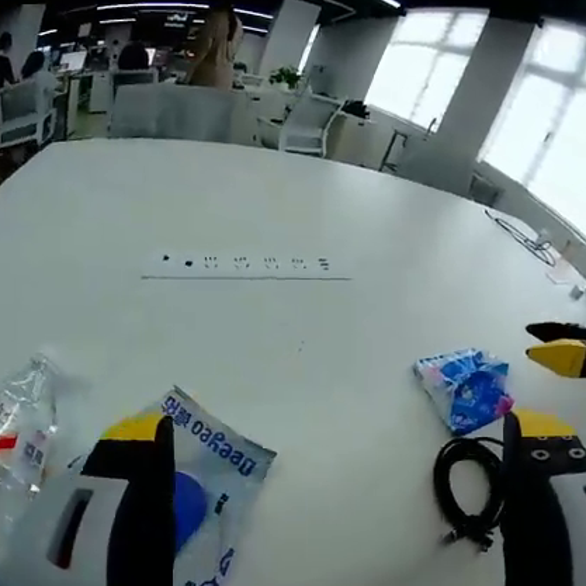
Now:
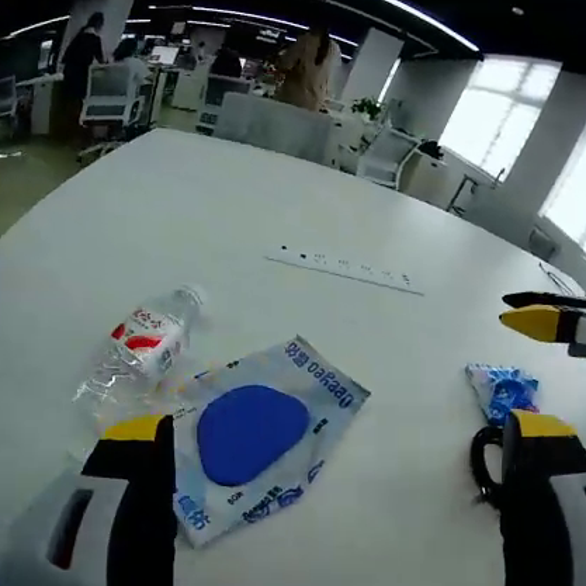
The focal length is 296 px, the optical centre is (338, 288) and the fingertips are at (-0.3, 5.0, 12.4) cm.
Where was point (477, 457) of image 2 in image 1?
[441, 484]
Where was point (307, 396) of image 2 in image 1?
[196, 468]
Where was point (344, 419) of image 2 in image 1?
[250, 490]
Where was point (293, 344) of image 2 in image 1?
[170, 399]
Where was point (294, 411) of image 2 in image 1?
[185, 488]
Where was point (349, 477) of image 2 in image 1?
[275, 549]
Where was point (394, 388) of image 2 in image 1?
[323, 414]
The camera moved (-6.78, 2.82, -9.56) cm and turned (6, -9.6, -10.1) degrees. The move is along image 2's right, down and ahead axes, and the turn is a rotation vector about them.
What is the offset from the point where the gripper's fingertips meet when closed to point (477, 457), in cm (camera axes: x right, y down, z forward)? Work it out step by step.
Same point in image 1: (441, 484)
Lens distortion: too large to triangulate
Depth by eye ~ 27.5 cm
Right of the camera ~ 16.1 cm
Down from the camera ~ 19.7 cm
Offset = (right, down, depth) - fingertips = (16.1, 19.7, 27.5) - (-0.3, 5.0, 12.4) = (16.4, 14.7, 15.1) cm
Between the fingers? no
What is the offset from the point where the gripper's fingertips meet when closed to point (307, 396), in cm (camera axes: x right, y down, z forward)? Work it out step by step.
Same point in image 1: (196, 468)
Lens distortion: too large to triangulate
Depth by eye ~ 27.0 cm
Right of the camera ~ -3.0 cm
Down from the camera ~ 10.5 cm
Offset = (right, down, depth) - fingertips = (-3.0, 10.5, 27.0) - (-0.3, 5.0, 12.4) = (-2.7, 5.5, 14.6) cm
Between the fingers? no
